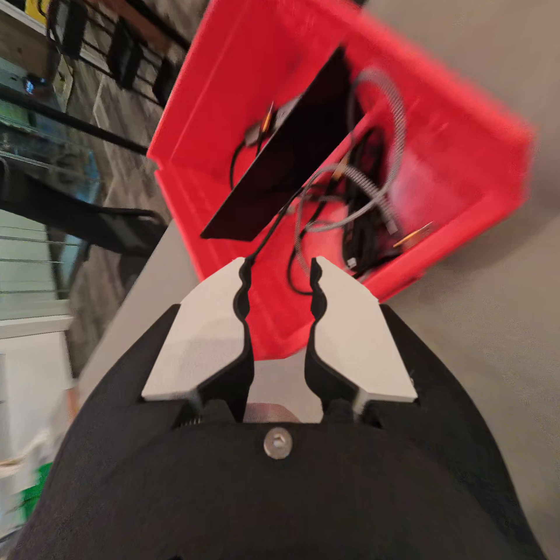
Along the viewing direction, how far away is the surface at column 487, row 311? 6.9 inches
Distance of the surface at column 7, row 51 relative to the red bin at pixel column 454, row 127? 246.6 inches
Which is farther from the spot the photo was taken from, the red bin at pixel column 454, row 127 or the black panel at pixel column 290, row 163? The black panel
